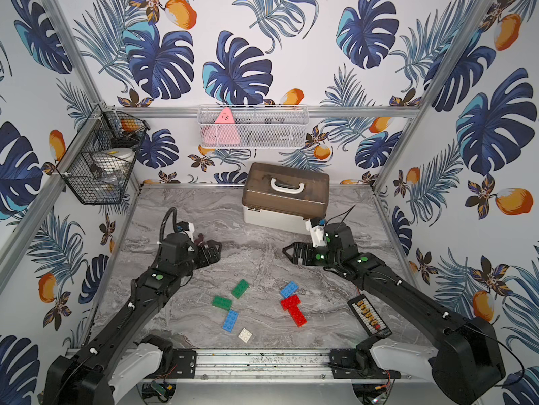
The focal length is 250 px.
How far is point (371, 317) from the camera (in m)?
0.828
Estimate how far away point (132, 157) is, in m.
0.844
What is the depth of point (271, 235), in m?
1.058
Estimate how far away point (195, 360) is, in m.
0.771
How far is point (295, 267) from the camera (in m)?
0.968
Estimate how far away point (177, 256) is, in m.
0.623
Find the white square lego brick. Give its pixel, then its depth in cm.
(245, 335), 80.1 cm
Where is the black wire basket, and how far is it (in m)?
(98, 167), 0.838 m
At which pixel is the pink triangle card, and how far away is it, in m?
(221, 132), 0.890 m
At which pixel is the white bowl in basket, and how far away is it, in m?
(127, 154), 0.851 m
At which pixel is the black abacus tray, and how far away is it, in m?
(362, 308), 0.850 m
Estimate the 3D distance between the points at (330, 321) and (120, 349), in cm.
64.5
